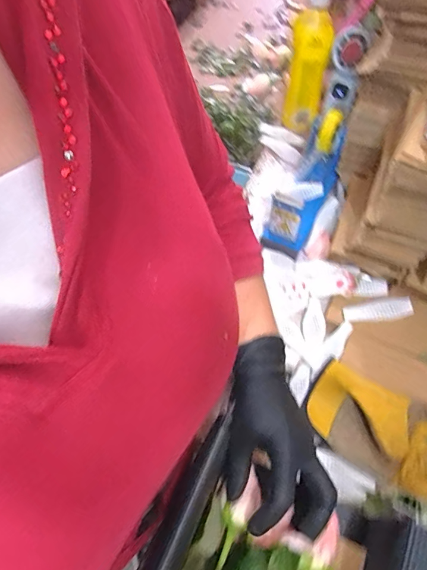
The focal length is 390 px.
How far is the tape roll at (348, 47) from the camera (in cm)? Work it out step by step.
Edges: (350, 25), (350, 69)
Physical span ≈ 6.7 cm
Span in pixels = 69 − 25 = 44 px
Distance from the camera = focal length × physical span ÷ span in pixels = 390 × 6.7 ÷ 44 = 59.4 cm
